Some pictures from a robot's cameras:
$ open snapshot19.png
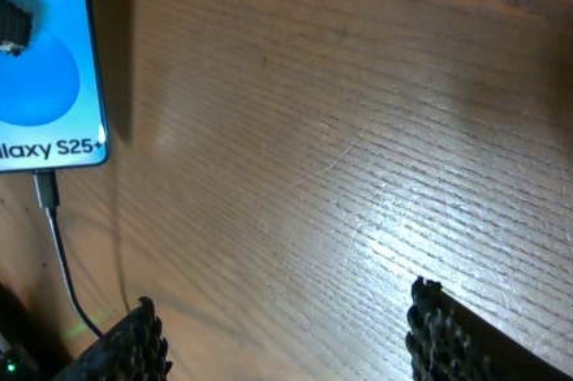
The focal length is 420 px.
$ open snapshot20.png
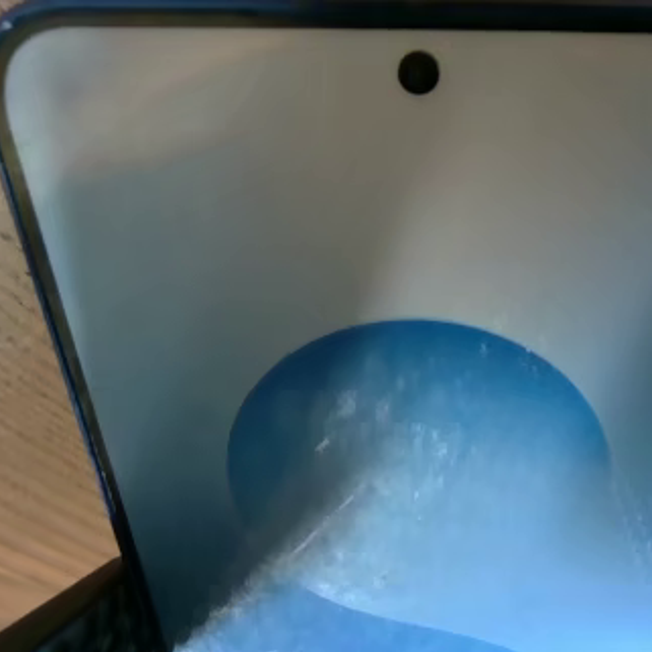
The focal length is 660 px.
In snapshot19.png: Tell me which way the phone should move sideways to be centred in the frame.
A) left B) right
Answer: B)
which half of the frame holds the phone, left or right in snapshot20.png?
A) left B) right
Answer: B)
